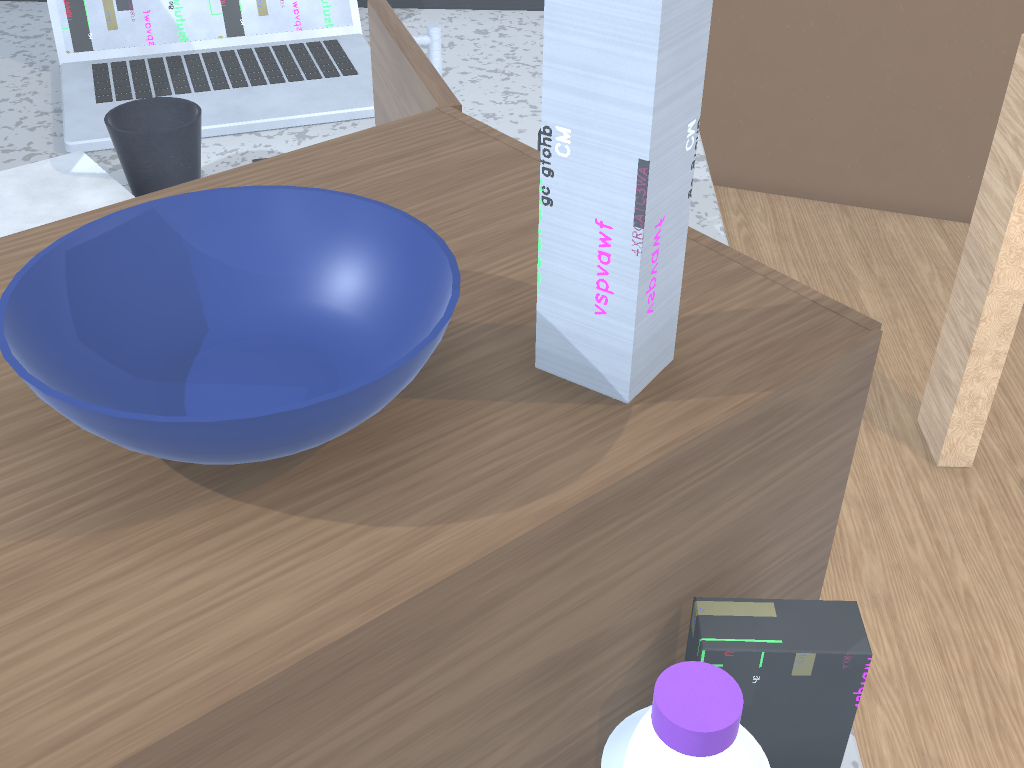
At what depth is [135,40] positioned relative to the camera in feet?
4.044

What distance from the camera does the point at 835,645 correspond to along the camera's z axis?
46.6 cm

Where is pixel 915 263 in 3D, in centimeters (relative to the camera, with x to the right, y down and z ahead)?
(97.7, -29.2, 276.8)

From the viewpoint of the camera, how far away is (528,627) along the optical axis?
0.419 m

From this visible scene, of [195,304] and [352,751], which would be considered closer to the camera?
[352,751]

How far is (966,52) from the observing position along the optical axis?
271.2 centimetres

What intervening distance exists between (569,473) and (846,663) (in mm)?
151

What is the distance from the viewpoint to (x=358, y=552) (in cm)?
38.1

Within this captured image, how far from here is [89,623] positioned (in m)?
0.355

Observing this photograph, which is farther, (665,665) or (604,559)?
(665,665)

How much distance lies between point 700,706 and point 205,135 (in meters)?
0.859

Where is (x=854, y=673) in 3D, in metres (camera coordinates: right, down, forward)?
(0.141, 0.119, 0.471)

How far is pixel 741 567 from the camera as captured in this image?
0.513 meters

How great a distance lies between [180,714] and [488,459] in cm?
14.4

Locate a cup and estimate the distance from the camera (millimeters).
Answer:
(158, 149), 922 millimeters

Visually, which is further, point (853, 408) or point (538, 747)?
point (853, 408)

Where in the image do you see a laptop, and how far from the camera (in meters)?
(212, 63), 1.216 meters

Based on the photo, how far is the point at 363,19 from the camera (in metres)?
1.377

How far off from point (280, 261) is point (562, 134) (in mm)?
151
